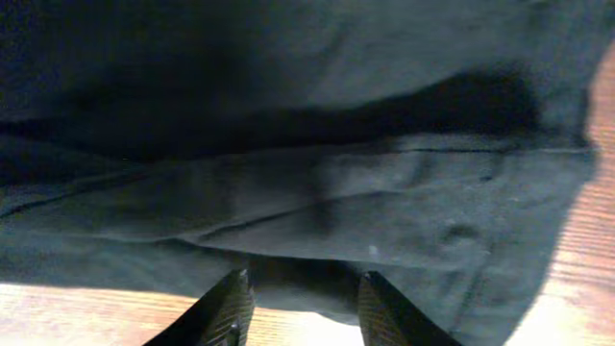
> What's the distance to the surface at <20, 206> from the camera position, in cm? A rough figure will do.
Roughly 13 cm.
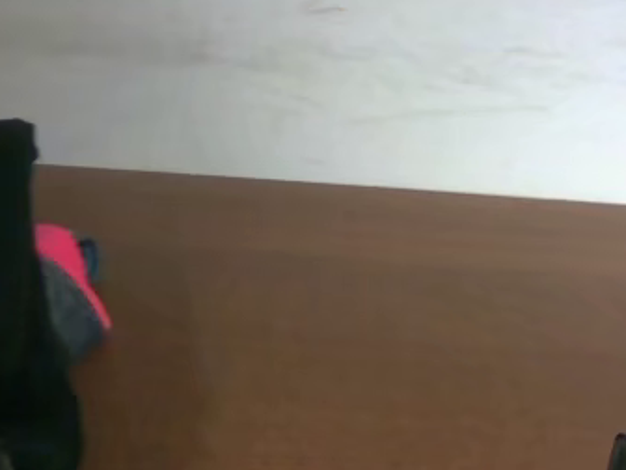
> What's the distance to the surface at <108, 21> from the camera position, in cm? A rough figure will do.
Roughly 58 cm.
